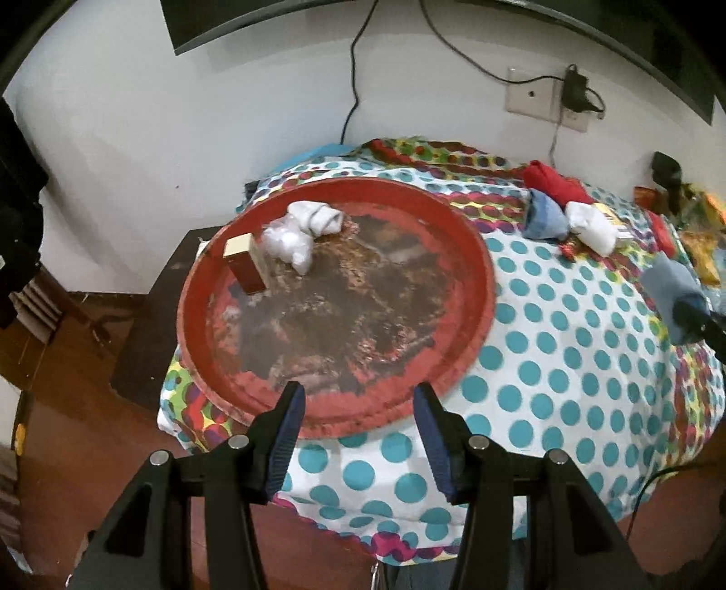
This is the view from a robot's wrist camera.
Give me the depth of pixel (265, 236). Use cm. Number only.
29.0
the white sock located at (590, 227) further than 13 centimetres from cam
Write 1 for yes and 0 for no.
1
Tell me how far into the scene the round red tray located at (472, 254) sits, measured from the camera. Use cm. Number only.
26.8
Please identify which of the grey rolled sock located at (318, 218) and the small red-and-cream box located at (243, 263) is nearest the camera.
small red-and-cream box
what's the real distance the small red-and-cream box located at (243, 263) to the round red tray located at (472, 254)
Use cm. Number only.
23.4
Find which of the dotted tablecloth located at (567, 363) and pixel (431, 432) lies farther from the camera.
dotted tablecloth located at (567, 363)
